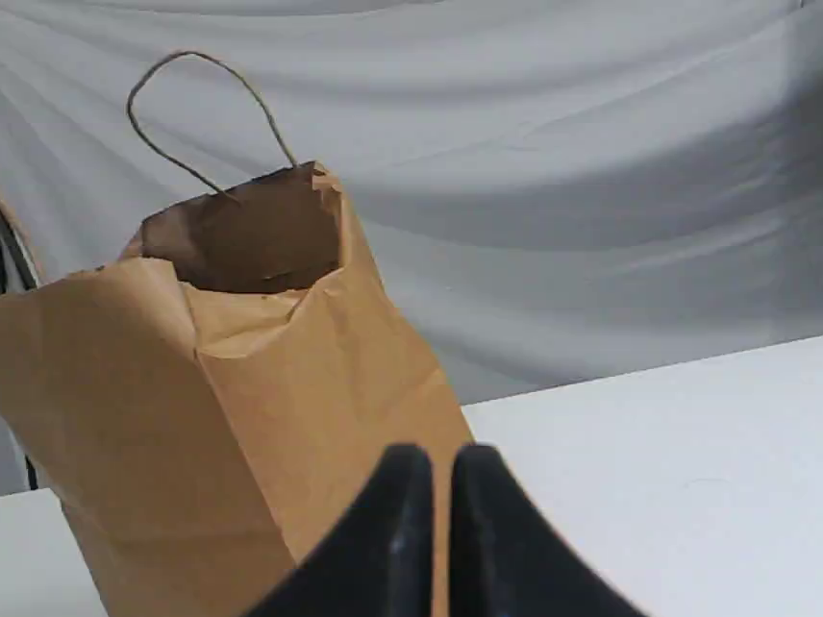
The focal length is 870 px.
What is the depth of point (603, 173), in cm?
128.9
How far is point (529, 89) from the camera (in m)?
1.30
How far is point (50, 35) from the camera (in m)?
1.62
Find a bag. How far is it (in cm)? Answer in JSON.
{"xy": [211, 373], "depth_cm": 37.2}
